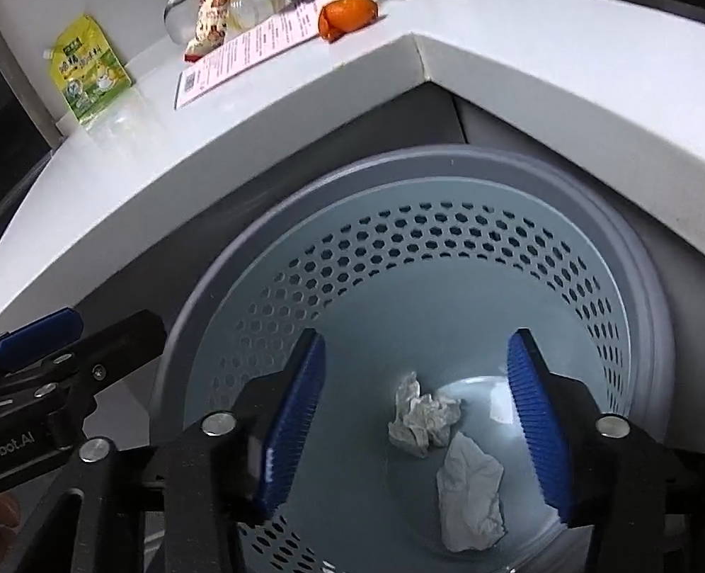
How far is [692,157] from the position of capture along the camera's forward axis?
0.091 meters

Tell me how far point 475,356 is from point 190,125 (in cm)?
30.3

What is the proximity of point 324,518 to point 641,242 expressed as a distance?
0.274 meters

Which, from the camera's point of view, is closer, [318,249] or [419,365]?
[318,249]

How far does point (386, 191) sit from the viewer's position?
0.275 m

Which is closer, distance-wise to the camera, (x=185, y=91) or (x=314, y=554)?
(x=314, y=554)

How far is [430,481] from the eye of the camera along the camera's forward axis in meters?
0.369

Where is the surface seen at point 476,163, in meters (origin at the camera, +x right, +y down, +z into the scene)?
(0.069, -0.069, 0.232)

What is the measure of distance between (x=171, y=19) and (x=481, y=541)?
80.5 centimetres

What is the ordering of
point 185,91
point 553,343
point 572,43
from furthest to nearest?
point 185,91 > point 553,343 > point 572,43

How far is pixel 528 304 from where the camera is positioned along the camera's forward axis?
28.6cm

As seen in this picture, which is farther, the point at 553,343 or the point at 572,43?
the point at 553,343

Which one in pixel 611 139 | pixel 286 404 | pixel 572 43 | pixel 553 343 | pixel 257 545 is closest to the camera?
pixel 286 404

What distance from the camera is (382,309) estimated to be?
1.141 ft

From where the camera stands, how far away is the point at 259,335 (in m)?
0.303

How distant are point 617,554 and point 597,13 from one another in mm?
229

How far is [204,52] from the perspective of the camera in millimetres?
345

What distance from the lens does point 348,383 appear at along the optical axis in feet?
1.217

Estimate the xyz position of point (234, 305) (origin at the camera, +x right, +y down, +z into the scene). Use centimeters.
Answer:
(-7.9, 1.4, 28.5)

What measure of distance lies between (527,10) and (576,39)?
58 mm

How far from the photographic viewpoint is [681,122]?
9.8 cm

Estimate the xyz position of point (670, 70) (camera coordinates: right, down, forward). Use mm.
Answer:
(116, -78, 114)

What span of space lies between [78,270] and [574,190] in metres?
0.305
